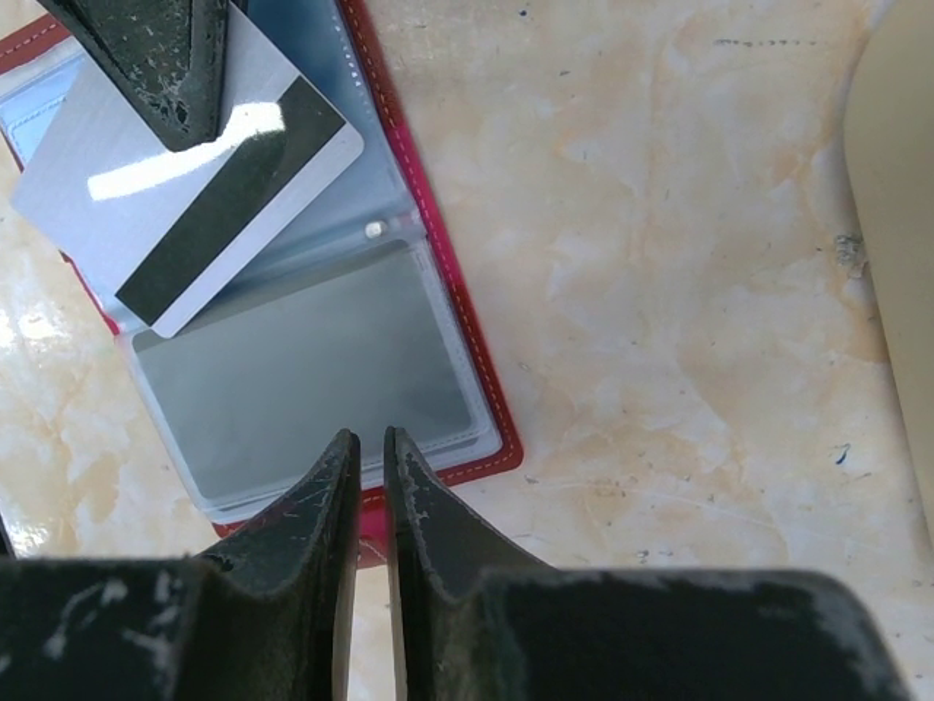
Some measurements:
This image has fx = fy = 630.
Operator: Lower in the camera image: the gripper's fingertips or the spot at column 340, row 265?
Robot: the gripper's fingertips
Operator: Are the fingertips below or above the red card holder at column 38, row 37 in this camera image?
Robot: below
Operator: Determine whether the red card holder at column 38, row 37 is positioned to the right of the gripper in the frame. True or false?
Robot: false
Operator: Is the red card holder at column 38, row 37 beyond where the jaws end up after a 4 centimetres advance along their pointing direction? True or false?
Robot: true
